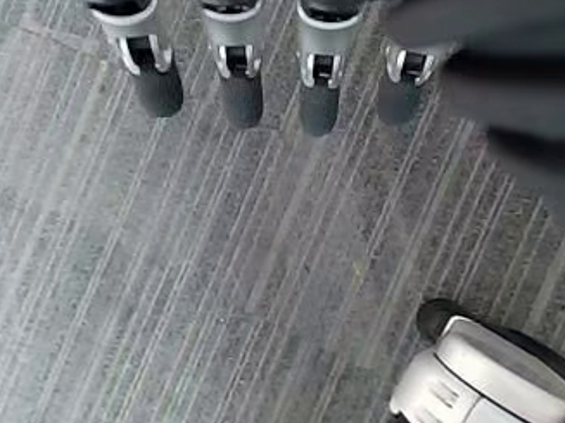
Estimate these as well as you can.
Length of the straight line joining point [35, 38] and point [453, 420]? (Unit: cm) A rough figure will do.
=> 75 cm
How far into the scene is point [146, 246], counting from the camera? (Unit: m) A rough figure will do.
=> 0.73 m
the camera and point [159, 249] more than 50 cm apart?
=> Yes
